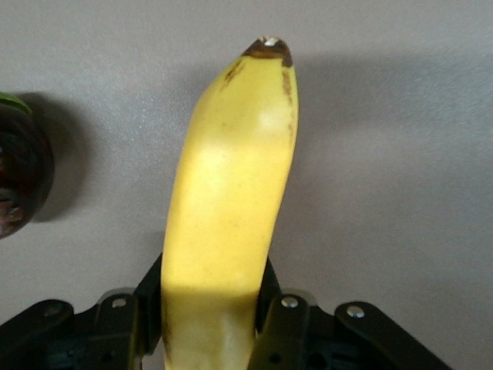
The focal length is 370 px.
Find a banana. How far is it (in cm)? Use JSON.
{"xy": [237, 149], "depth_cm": 11.0}
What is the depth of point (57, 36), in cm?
17.0
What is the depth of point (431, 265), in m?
0.171
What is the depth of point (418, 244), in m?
0.170
